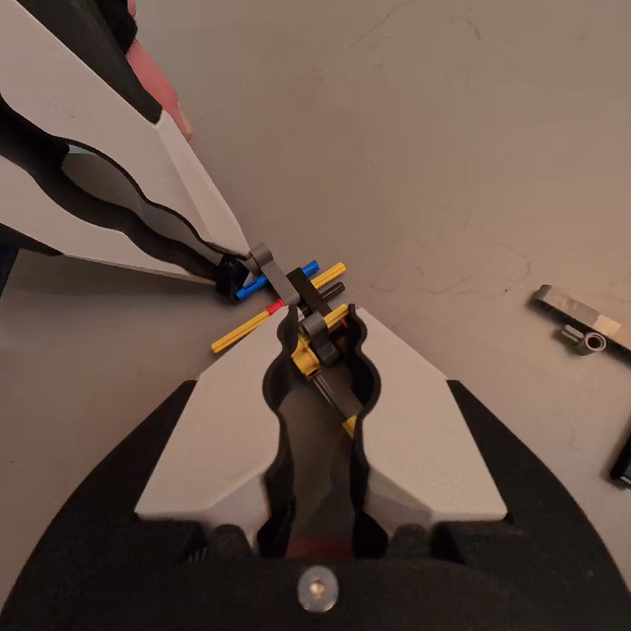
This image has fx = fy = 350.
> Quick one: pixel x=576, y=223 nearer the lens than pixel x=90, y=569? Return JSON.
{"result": false}
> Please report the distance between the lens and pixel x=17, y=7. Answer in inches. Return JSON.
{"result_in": 3.8}
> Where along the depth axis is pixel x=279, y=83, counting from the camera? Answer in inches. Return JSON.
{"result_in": 8.4}
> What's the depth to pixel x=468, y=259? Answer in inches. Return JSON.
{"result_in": 6.5}
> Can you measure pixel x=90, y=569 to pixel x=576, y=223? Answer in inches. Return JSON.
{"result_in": 8.1}
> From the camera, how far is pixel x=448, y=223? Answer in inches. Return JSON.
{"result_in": 6.8}
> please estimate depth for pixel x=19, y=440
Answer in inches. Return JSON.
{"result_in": 6.7}
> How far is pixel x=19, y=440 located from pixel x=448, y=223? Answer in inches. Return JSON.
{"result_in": 9.2}
